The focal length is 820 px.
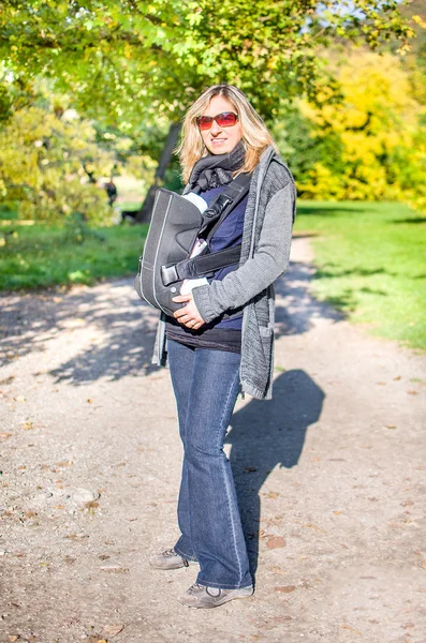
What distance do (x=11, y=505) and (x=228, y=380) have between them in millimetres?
1834

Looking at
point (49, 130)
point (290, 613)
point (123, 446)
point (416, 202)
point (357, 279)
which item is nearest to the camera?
point (290, 613)

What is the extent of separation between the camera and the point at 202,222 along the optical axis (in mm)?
3238

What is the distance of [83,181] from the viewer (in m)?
12.6

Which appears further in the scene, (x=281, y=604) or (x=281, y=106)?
(x=281, y=106)

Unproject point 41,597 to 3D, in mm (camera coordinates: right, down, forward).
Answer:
(-723, 1163, 3463)

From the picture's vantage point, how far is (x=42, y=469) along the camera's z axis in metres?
5.05

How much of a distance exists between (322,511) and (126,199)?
3954cm

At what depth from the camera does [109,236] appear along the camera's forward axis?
2052cm

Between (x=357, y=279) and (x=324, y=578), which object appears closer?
(x=324, y=578)

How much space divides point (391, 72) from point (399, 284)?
36.3 m

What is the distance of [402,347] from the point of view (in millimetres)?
8641

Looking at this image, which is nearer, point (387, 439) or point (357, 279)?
point (387, 439)

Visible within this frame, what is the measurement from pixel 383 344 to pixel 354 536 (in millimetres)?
4971

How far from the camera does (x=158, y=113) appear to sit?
10.4 metres

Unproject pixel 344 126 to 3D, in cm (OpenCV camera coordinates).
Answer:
(734, -1082, 4572)

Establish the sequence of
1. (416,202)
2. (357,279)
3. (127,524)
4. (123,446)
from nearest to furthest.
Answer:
(127,524) → (123,446) → (357,279) → (416,202)

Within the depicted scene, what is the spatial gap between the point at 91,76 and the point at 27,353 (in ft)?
10.2

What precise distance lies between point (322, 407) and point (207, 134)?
349cm

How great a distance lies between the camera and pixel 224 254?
129 inches

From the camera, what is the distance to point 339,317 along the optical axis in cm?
1064

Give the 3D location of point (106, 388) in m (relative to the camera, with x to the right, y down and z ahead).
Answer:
(-0.90, 0.57, 7.00)

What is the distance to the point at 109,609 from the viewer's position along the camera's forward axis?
11.1 feet
